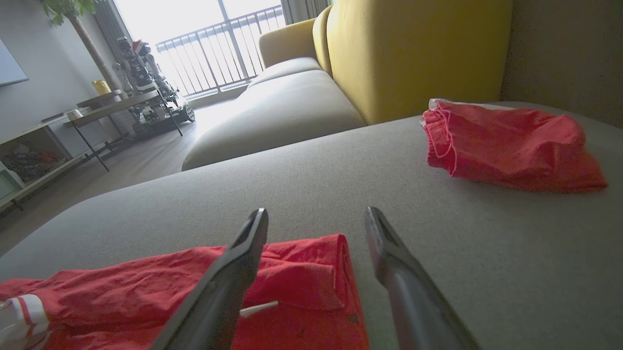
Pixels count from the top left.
- distance camera to the surface at (x=183, y=104) (m): 2.66
- distant one of the surface at (x=118, y=69), the surface at (x=102, y=181): surface at (x=118, y=69)
- the surface at (x=210, y=77) z distance from camera (m): 3.48
- real distance the surface at (x=118, y=69) to the surface at (x=296, y=33) (m): 1.87
- the surface at (x=365, y=45) depth (from camera) (m): 0.57
- point-to-point distance the surface at (x=102, y=181)–the surface at (x=183, y=104) (m): 1.21
